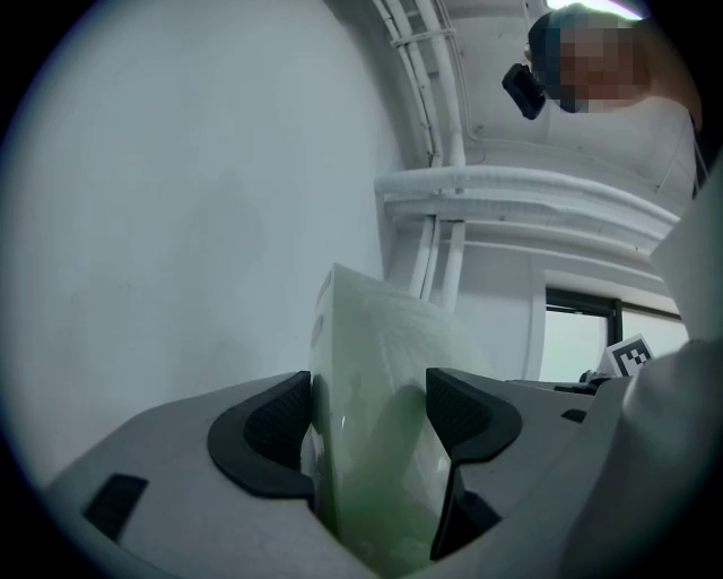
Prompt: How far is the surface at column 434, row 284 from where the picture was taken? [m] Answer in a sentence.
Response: The camera is separated from the surface at column 434, row 284 by 1.030 m.

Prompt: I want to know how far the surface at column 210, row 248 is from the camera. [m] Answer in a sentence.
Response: The distance between the lens and the surface at column 210, row 248 is 0.342 m.

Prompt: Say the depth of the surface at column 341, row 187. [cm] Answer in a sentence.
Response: Measured from the camera, the surface at column 341, row 187 is 70.9 cm away.

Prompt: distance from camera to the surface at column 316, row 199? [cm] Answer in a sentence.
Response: Seen from the camera, the surface at column 316, row 199 lies at a depth of 61.0 cm.

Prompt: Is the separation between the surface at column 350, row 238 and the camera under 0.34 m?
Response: nope

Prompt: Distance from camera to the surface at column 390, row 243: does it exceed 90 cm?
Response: yep

